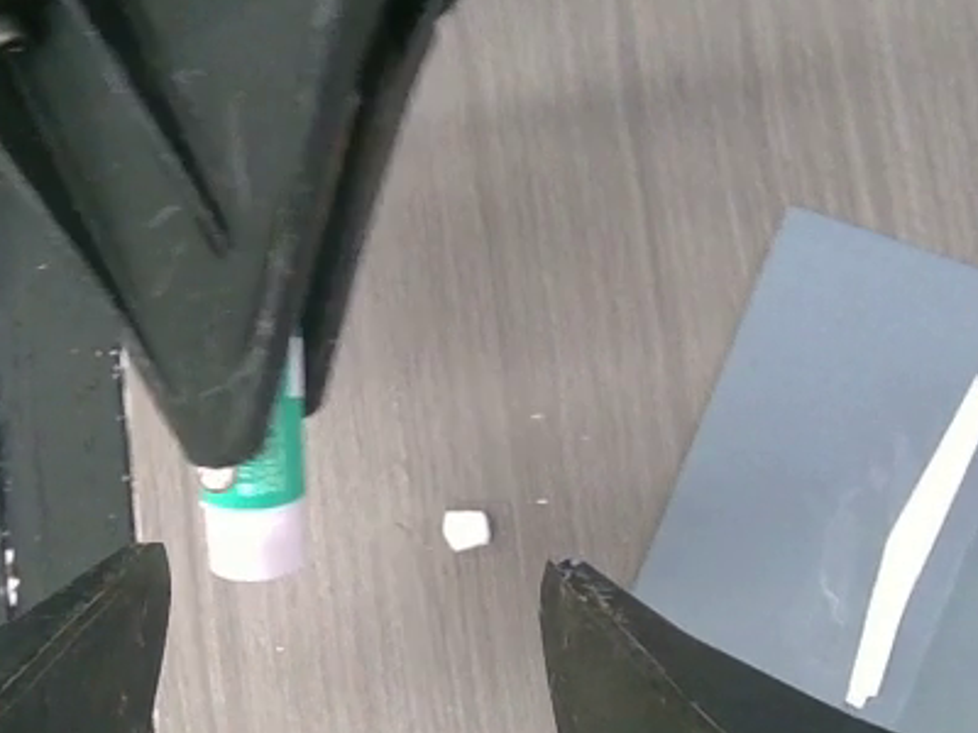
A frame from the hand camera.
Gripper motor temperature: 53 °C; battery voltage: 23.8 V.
Q1. For alignment with the slate blue-grey envelope at pixel (x=854, y=465), what lateral step should the arm take? I need it in centimetres. Round it.
A1. Right: 19 cm.

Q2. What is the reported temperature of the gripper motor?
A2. 53 °C

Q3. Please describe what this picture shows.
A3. Dark gripper parts appear above a grey-brown, wood-grained surface holding a green and white cylindrical item, a small white piece, and a flat blue-grey item with a pale strip on it.

Q4. How far should the hand move laterally to line up with the pale strip at pixel (x=915, y=538)? I need it in centimetres. Round it.
A4. Right: 21 cm.

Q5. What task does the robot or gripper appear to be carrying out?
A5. Apparently picking up objects from a surface.

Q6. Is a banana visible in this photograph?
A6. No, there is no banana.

